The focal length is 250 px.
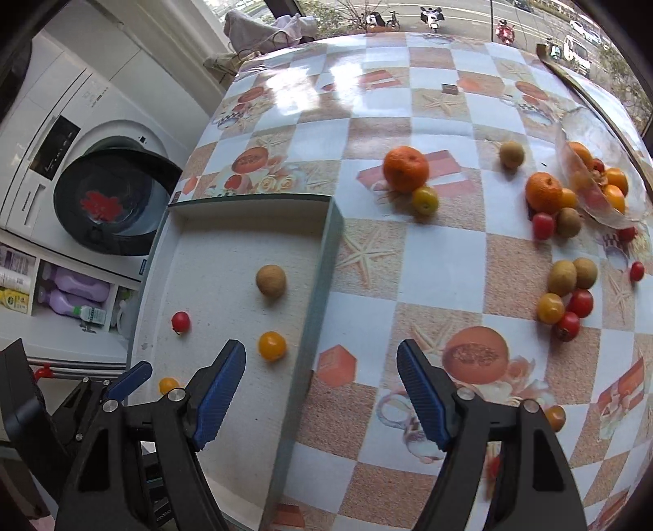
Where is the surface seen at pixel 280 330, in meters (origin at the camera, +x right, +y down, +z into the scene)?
(-0.032, 0.041, 0.197)

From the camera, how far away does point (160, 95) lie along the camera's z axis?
0.693 metres

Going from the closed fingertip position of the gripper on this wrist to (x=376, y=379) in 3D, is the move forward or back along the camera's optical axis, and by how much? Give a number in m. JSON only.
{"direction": "forward", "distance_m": 0.037}

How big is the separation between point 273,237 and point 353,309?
0.098 m

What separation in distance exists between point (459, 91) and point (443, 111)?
5.4 cm

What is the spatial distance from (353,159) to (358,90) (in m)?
0.123

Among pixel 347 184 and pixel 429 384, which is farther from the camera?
pixel 347 184

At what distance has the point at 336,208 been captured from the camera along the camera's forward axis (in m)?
0.181

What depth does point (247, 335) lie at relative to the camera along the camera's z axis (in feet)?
0.670

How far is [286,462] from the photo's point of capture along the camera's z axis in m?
0.161

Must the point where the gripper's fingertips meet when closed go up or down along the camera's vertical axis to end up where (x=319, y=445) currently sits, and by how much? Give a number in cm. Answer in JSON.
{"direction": "down", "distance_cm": 9.4}

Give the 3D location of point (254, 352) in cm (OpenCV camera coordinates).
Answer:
(-5.5, 6.1, 19.8)

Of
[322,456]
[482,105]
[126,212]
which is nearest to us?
[322,456]

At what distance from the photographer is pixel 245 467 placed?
0.571 ft

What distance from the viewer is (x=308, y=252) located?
0.680ft

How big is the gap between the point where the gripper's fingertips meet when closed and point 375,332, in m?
0.060

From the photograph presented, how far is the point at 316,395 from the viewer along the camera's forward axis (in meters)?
0.177

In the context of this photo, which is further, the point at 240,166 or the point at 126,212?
the point at 126,212

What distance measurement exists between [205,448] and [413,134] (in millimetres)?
373

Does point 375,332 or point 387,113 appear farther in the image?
point 387,113

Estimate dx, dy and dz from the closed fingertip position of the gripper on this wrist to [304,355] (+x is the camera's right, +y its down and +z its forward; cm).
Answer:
(-1.2, 1.5, 3.5)

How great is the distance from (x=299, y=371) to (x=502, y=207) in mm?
203

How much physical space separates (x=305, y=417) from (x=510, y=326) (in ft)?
0.558

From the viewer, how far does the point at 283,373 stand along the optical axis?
0.186 metres

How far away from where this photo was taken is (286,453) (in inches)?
6.19

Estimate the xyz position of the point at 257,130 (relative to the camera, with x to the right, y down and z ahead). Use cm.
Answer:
(-8.2, -19.4, 28.0)

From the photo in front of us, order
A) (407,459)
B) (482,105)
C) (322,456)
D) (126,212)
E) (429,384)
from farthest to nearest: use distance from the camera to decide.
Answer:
(126,212), (482,105), (322,456), (407,459), (429,384)
